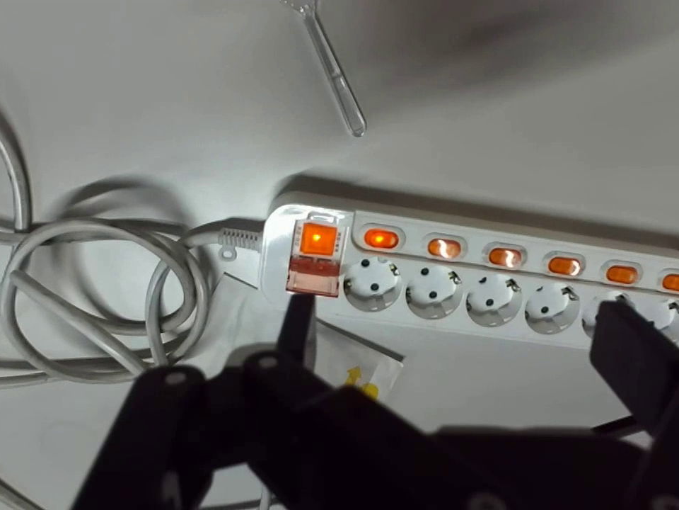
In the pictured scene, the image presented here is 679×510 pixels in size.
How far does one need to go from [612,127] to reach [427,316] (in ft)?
0.60

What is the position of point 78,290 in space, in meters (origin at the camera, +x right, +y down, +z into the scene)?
(-0.184, 0.025, 0.375)

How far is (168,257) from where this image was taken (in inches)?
13.29

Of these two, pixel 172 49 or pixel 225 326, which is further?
pixel 225 326

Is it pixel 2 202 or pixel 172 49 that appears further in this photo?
pixel 2 202

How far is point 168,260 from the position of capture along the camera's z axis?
338mm

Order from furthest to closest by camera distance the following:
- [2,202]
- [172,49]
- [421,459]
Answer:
[2,202] → [172,49] → [421,459]

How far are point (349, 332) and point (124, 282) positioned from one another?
0.540 feet

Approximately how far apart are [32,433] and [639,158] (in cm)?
49.7

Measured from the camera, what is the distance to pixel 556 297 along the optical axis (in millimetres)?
362

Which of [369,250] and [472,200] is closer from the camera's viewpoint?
[369,250]

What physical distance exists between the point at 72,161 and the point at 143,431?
0.984 ft

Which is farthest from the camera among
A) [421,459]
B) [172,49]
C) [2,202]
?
[2,202]

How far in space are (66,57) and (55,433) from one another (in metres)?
0.28

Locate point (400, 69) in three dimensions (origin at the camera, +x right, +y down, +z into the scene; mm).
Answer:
(40, -120, 334)

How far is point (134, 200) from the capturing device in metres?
0.35

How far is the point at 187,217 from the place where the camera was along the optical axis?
361mm

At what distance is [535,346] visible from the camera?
40.7cm

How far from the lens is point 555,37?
33.0 centimetres

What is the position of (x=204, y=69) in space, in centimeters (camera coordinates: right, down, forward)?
(-8.4, -11.6, 32.8)

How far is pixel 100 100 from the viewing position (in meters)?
0.33

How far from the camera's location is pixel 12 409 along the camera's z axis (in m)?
0.40

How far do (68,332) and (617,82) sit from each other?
0.42 metres
